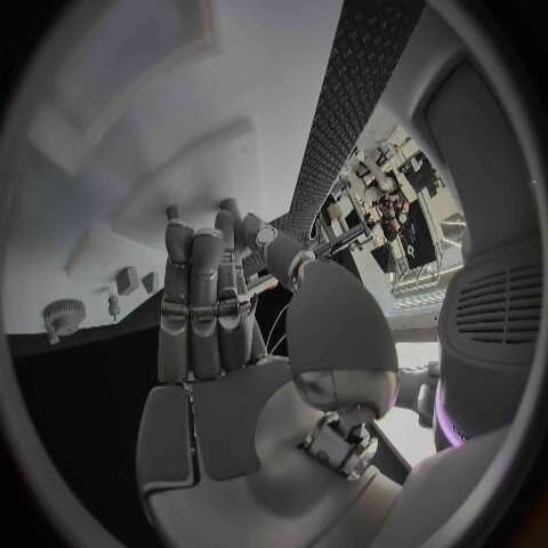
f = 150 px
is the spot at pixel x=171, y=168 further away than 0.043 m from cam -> yes
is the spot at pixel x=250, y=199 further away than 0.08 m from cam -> yes
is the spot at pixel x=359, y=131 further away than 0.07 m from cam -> yes
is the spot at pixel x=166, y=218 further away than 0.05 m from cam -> yes
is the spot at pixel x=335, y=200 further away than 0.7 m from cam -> yes
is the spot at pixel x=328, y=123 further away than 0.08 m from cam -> yes
